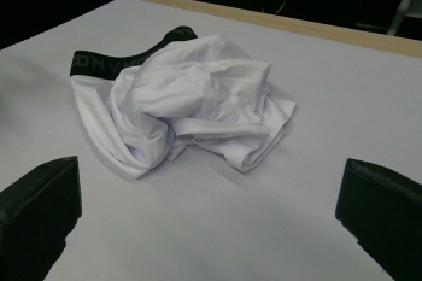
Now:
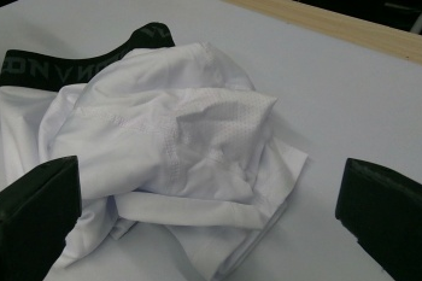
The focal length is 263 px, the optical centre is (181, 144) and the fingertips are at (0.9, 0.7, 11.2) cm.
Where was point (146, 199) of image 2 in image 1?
[195, 121]
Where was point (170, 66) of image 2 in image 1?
[199, 49]
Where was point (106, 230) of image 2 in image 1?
[166, 151]
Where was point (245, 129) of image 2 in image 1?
[252, 82]
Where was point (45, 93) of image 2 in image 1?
[101, 80]
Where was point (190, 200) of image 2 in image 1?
[222, 123]
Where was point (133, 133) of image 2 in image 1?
[183, 83]
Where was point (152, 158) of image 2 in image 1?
[198, 94]
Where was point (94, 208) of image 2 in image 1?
[162, 129]
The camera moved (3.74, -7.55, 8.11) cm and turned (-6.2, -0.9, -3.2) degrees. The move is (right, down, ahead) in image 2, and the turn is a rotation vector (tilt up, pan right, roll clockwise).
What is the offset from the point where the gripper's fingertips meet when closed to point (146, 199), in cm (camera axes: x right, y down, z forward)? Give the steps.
Match in image 1: (195, 121)
Lens distortion: small
Corrected for the turn = (195, 121) rotated by (6.2, 0.9, 3.2) degrees = (201, 93)
Shift in y = 93 - 199 = -106 px
Pixels from centre = 93 - 144 = -51 px
Depth = (focal length × move down - pixels from centre × move ahead) / shift = (263 × (-7.55) - (-51) × 8.11) / (-106) = (-1985.65 - (-413.61)) / (-106) = -1572.04 / (-106) = 14.8 cm
Right of the camera = (x - centre x) × depth / focal length = (146 - 181) × 14.8 / 263 = -2.0 cm
Down from the camera = (y - centre y) × depth / focal length = (199 - 144) × 14.8 / 263 = 3.1 cm
From the fingertips = (right, down, depth) - fingertips = (-2.0, 3.1, 14.8) - (0.9, 0.7, 11.2) = (-2.9, 2.4, 3.6) cm
Between the fingers? no
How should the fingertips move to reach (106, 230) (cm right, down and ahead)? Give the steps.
Match in image 1: (166, 151)
Lens distortion: small
Corrected for the turn = (166, 151) rotated by (6.2, 0.9, 3.2) degrees = (171, 122)
Shift in y = 122 - 230 = -108 px
Pixels from centre = 122 - 144 = -22 px
Depth = (focal length × move down - pixels from centre × move ahead) / shift = (263 × (-7.55) - (-22) × 8.11) / (-108) = (-1985.65 - (-178.42)) / (-108) = -1807.23 / (-108) = 16.7 cm
Right of the camera = (x - centre x) × depth / focal length = (106 - 181) × 16.7 / 263 = -4.8 cm
Down from the camera = (y - centre y) × depth / focal length = (230 - 144) × 16.7 / 263 = 5.5 cm
From the fingertips = (right, down, depth) - fingertips = (-4.8, 5.5, 16.7) - (0.9, 0.7, 11.2) = (-5.7, 4.8, 5.5) cm
Between the fingers? no
